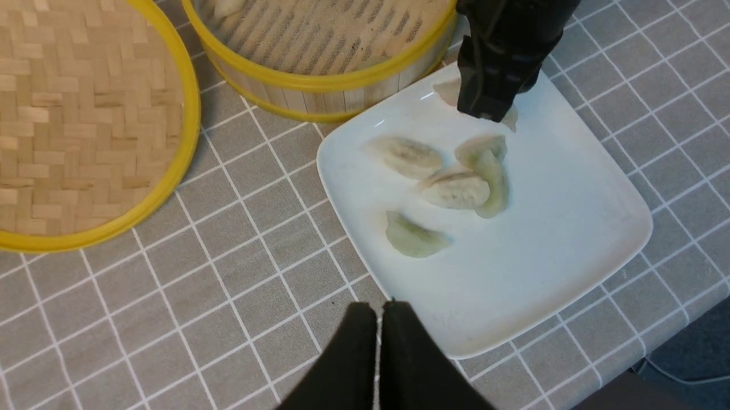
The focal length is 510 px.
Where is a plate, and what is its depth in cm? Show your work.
Pixel: (526, 259)
Edge pixels: (408, 87), (556, 311)
Apparent span = √((556 - 408)² + (311 - 87)²) = 268 px
Physical span ≈ 23.8 cm
Depth = focal length × physical span / apparent span = 510 × 23.8 / 268 = 45.3 cm
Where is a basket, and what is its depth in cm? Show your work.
Pixel: (315, 57)
Edge pixels: (211, 61), (439, 61)
Apparent span = 439 - 211 = 228 px
Physical span ≈ 20.9 cm
Depth = focal length × physical span / apparent span = 510 × 20.9 / 228 = 46.8 cm
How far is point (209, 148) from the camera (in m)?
0.488
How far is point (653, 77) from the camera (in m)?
0.513
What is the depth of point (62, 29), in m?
0.468
